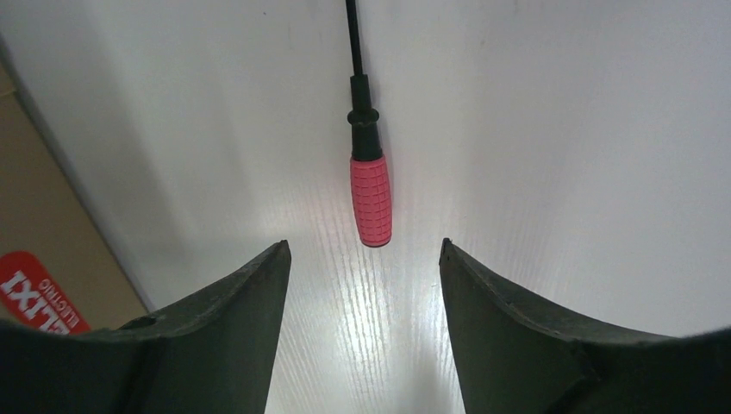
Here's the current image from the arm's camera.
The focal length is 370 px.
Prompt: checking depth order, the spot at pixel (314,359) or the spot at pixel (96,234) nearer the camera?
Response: spot at pixel (96,234)

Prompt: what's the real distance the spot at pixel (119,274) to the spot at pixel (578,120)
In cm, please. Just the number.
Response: 30.1

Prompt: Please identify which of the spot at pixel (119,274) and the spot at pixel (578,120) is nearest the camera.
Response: spot at pixel (578,120)

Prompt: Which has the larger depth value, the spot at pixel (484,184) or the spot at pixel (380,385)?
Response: spot at pixel (380,385)

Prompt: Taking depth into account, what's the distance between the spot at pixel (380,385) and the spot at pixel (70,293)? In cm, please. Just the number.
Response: 24.6

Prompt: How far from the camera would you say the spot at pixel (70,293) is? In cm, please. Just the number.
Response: 20.9

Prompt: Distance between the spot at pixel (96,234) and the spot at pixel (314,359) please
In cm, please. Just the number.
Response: 18.7

